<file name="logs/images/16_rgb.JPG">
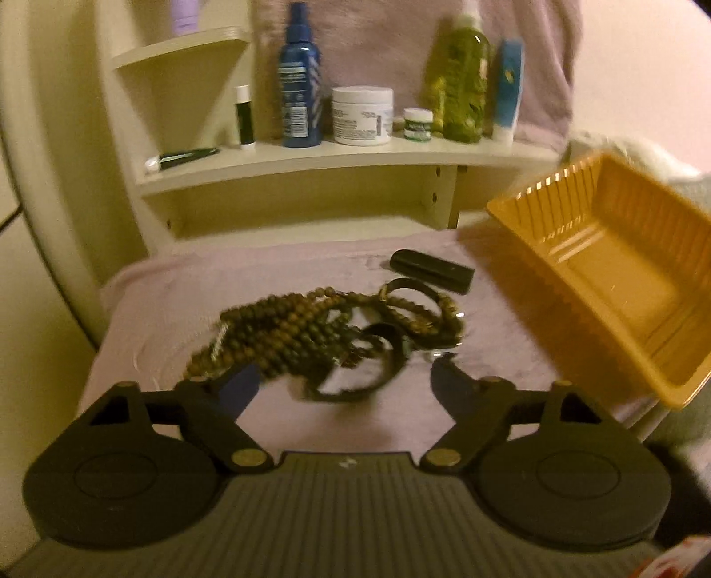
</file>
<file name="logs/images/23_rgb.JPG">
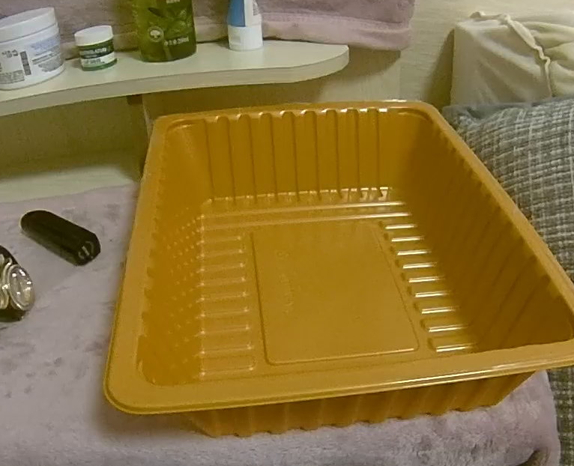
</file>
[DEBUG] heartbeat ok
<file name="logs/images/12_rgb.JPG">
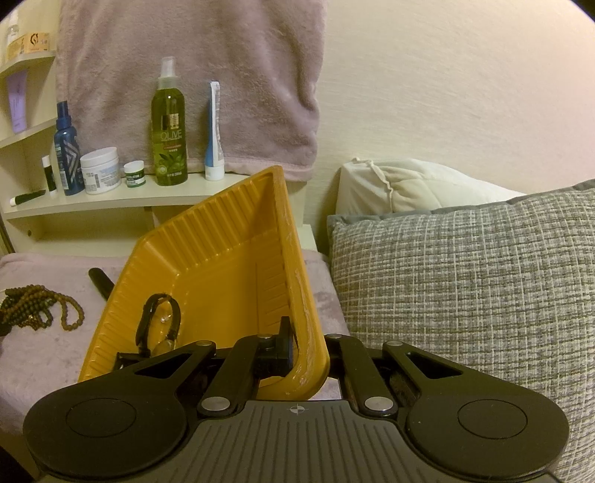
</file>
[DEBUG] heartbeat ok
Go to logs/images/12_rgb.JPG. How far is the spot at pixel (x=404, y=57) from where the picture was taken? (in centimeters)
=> 34.1 cm.
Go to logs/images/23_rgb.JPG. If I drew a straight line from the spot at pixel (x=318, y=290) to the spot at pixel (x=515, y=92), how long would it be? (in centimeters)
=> 25.9 cm.
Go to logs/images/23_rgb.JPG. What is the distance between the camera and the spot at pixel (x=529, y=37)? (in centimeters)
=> 42.1 cm.
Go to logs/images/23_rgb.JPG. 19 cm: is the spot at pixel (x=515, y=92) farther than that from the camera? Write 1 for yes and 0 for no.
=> 1
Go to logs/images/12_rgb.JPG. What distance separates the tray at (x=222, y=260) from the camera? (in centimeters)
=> 31.2 cm.
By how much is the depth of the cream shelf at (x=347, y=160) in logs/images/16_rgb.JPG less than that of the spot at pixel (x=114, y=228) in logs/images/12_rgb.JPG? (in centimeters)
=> 12.5 cm.
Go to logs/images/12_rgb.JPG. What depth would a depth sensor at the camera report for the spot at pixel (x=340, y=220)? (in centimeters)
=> 39.7 cm.
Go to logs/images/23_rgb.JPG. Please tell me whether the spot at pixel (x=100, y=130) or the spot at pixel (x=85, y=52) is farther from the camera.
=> The spot at pixel (x=100, y=130).
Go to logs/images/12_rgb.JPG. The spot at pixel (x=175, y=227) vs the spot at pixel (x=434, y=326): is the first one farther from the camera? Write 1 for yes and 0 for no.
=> 1
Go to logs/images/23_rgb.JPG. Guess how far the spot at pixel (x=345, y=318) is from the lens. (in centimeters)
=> 32.9 cm.
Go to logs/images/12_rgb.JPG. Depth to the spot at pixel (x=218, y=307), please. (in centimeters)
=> 24.3 cm.
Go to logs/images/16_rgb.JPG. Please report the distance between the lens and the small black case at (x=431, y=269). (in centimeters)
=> 28.1 cm.
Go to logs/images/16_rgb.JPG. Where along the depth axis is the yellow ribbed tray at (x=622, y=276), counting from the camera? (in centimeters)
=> 24.8 cm.
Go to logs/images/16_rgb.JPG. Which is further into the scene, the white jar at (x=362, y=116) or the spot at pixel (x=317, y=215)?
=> The spot at pixel (x=317, y=215).
